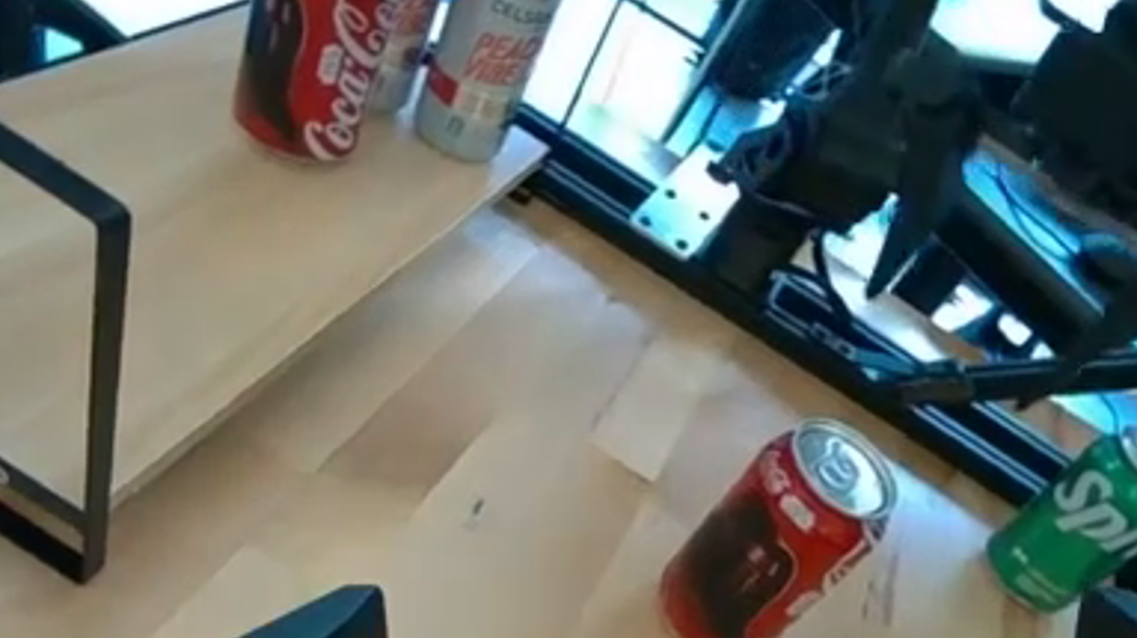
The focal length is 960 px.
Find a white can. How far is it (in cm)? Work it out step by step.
Pixel: (488, 19)
Opposite edges: (449, 14), (542, 45)
Span in the image = √((542 - 449)² + (45 - 14)²) = 98 px
True span ≈ 5.3 cm
Depth = focal length · true span / span in the image = 960 · 5.3 / 98 = 51.9 cm
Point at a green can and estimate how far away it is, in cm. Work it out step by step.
Pixel: (1114, 502)
Opposite edges: (1057, 482), (1125, 560)
Span in the image = √((1125 - 1057)² + (560 - 482)²) = 103 px
True span ≈ 6.1 cm
Depth = focal length · true span / span in the image = 960 · 6.1 / 103 = 56.9 cm
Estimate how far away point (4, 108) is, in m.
0.443
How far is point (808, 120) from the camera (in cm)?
59.4
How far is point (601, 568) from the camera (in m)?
0.488
